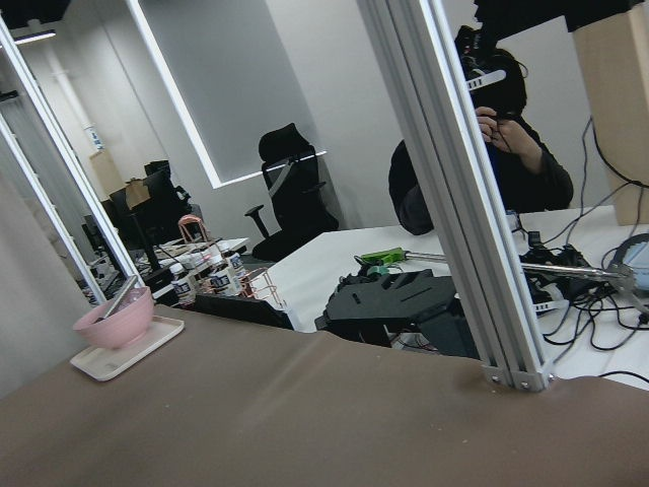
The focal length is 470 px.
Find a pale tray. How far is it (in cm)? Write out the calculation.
Position in the image: (133, 349)
Edge pixels: (82, 371), (185, 324)
Span in the image = √((185 − 82)² + (371 − 324)²) = 113 px
True span ≈ 25.9 cm
Distance = focal length × true span / span in the image = 470 × 25.9 / 113 = 107.7 cm
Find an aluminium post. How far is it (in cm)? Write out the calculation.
Position in the image: (451, 203)
Edge pixels: (426, 203), (496, 179)
Span in the image = √((496 − 426)² + (203 − 179)²) = 74 px
True span ≈ 6.8 cm
Distance = focal length × true span / span in the image = 470 × 6.8 / 74 = 43.2 cm
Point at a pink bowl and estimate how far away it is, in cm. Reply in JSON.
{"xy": [112, 317], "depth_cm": 110.1}
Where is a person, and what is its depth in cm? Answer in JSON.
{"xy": [520, 171], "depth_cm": 138.1}
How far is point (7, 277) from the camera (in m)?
1.715
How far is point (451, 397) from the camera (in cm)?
52.4
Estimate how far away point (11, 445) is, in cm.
88.8
